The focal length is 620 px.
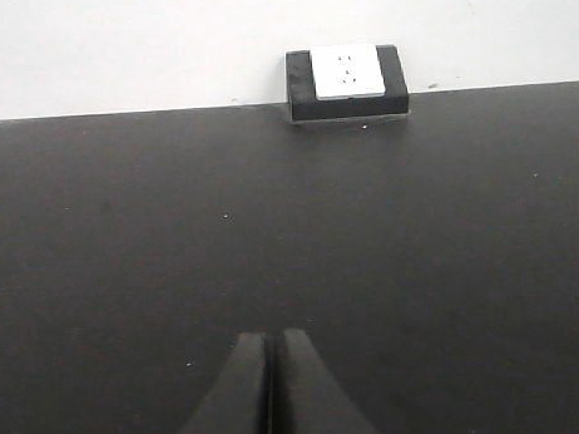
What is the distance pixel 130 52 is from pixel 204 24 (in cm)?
10.5

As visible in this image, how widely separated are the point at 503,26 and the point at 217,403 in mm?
857

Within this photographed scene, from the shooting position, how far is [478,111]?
0.785m

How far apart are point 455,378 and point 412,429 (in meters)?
0.049

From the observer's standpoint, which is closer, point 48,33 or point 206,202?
point 206,202

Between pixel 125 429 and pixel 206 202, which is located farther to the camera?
pixel 206 202

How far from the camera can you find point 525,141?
68.8 cm

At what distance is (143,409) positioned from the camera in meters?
0.342

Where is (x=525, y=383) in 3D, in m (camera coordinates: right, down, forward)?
(0.132, 0.093, 0.351)

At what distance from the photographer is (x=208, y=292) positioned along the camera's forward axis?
44.3 cm

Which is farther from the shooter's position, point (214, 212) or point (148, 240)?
point (214, 212)

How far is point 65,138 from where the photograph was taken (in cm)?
75.1

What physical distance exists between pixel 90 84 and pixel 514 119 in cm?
54.5

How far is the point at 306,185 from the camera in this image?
1.995 ft

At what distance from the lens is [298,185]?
60.9 cm

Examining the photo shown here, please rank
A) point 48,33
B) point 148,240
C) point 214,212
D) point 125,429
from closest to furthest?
1. point 125,429
2. point 148,240
3. point 214,212
4. point 48,33

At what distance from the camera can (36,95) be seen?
2.732 feet

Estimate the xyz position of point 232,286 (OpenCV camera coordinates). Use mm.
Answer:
(-42, 51, 450)

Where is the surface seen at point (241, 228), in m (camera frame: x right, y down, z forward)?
(-0.042, 0.011, 0.531)

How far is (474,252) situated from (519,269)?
1.39 inches

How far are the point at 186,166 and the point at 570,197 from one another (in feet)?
1.239

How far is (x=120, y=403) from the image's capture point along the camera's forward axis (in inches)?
13.64

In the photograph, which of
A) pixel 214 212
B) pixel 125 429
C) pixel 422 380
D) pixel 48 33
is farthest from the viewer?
pixel 48 33
